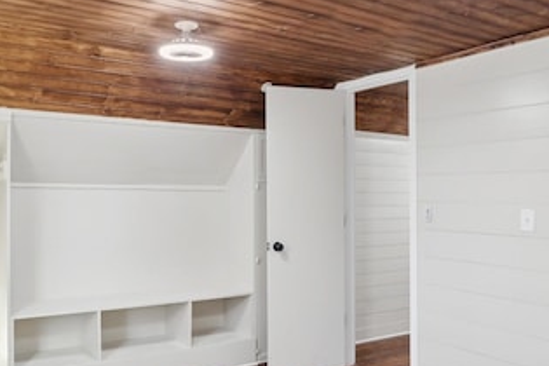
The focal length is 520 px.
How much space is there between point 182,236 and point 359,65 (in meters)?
1.93

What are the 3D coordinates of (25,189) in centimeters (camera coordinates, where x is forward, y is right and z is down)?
(362, -182, 5)

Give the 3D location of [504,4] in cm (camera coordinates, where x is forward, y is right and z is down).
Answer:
(262, 106, -83)

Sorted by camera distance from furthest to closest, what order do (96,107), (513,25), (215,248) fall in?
(215,248) > (96,107) > (513,25)

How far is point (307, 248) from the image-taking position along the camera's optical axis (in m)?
4.00

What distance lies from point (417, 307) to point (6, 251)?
2.76 m

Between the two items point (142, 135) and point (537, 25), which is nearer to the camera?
point (537, 25)

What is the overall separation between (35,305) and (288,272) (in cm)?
183

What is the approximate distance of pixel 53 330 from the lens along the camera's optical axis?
3.67 m

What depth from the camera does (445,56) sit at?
3501 millimetres

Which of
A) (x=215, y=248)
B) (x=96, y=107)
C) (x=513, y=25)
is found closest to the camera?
(x=513, y=25)

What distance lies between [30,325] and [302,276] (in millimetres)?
2039

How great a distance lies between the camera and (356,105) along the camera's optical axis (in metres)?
4.72

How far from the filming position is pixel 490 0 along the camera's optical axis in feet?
8.45

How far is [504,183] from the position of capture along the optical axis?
3.16m

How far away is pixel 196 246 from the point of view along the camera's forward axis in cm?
437

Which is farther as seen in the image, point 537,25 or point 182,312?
point 182,312

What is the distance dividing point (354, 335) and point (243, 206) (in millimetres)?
1441

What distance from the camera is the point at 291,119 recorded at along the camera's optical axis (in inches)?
156

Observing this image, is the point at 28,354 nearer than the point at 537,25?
No

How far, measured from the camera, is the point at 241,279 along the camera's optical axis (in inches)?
173

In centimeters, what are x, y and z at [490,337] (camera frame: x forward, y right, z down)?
(321, 126, 92)

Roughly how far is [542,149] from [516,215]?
1.27 feet
